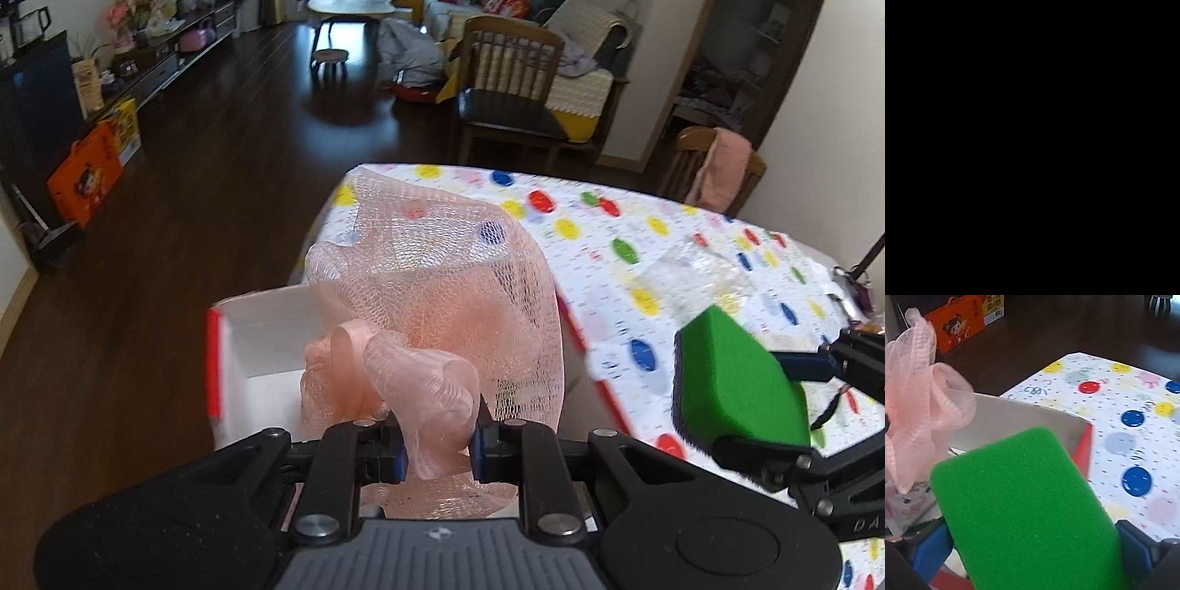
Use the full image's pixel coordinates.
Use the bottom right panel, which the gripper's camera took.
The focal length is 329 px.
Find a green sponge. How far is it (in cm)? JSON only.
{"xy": [1029, 526], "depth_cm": 13.4}
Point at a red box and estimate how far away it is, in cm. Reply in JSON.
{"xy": [1081, 448], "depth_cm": 33.9}
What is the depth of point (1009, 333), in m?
2.40
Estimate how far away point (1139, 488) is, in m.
0.43
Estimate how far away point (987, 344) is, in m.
2.28
